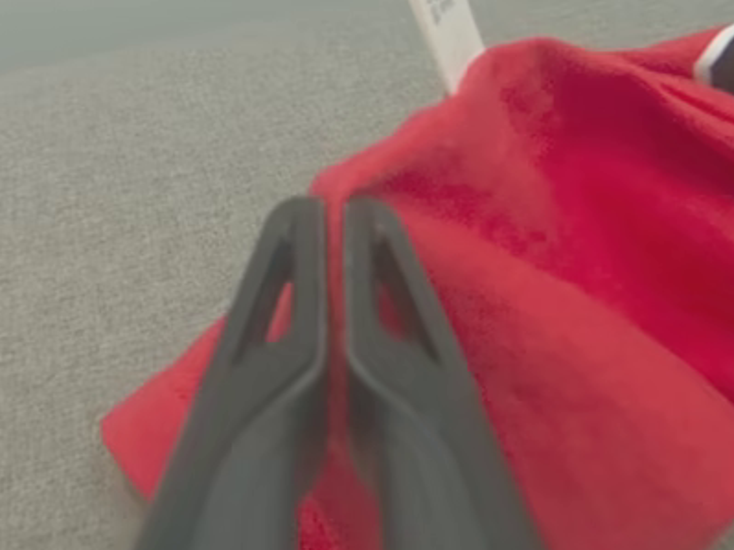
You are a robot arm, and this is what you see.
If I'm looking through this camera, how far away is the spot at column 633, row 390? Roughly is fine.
around 116 mm

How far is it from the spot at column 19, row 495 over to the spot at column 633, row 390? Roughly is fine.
around 128 mm

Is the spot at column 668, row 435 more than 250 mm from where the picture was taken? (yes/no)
no

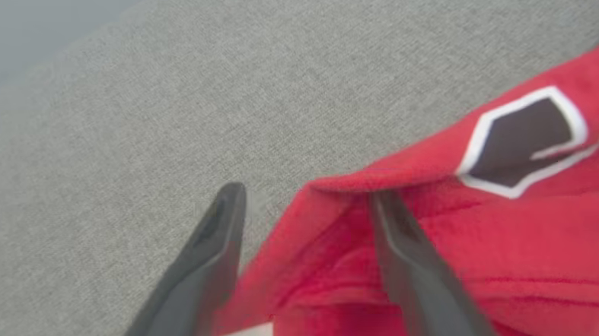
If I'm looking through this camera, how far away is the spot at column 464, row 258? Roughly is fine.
around 90 mm

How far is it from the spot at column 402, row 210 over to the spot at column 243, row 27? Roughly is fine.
around 149 mm

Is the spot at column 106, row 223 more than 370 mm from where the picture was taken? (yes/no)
no

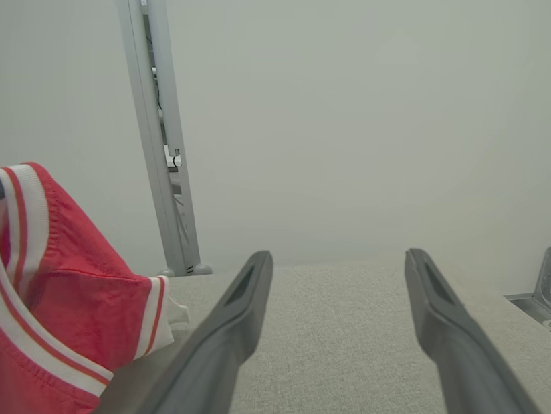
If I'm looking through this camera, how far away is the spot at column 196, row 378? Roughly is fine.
around 67 mm

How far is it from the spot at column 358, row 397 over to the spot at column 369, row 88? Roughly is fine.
around 580 mm

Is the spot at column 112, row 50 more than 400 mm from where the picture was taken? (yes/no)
yes

